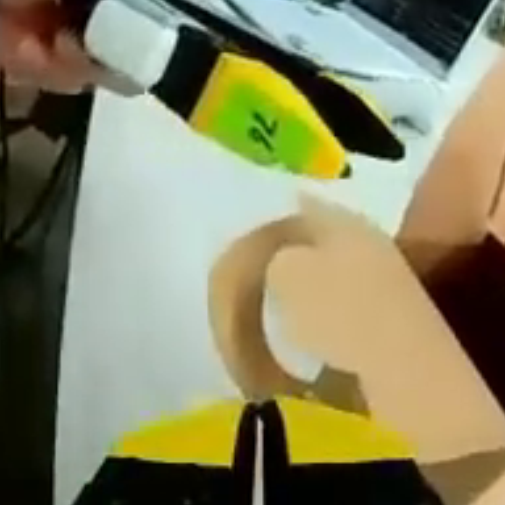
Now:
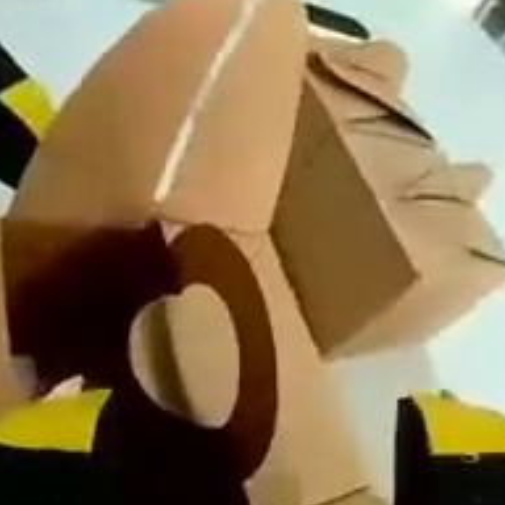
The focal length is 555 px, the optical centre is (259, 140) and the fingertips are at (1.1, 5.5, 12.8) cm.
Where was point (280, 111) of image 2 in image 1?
out of view
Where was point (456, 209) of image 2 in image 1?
out of view
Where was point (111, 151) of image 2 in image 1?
[468, 175]
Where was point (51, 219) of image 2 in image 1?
[431, 238]
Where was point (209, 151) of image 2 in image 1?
out of view
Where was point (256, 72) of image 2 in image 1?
out of view
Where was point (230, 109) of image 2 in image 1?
out of view
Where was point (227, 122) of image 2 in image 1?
out of view
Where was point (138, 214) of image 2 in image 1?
[479, 231]
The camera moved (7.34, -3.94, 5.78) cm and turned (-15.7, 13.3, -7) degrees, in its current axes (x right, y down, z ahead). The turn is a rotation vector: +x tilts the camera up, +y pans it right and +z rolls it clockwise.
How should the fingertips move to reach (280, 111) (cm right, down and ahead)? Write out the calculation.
Same point in image 1: out of view, so can't triangulate
Depth by eye ≈ 16.7 cm
Right of the camera = (x − centre x) × depth / focal length = (280 − 259) × 16.7 / 555 = 0.6 cm
Down from the camera = (y − centre y) × depth / focal length = (111 − 140) × 16.7 / 555 = -0.9 cm
From the fingertips = (right, down, depth) − fingertips = (0.6, -0.9, 16.7) − (1.1, 5.5, 12.8) = (-0.5, -6.4, 3.9) cm
Between the fingers? no
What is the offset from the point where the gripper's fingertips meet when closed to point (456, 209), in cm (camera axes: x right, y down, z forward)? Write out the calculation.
Same point in image 1: out of view, so can't triangulate
Depth by eye ≈ 28.4 cm
Right of the camera ≈ 10.6 cm
Down from the camera ≈ 3.7 cm
From the fingertips = (right, down, depth) − fingertips = (10.6, 3.7, 28.4) − (1.1, 5.5, 12.8) = (9.5, -1.8, 15.6) cm
Between the fingers? no
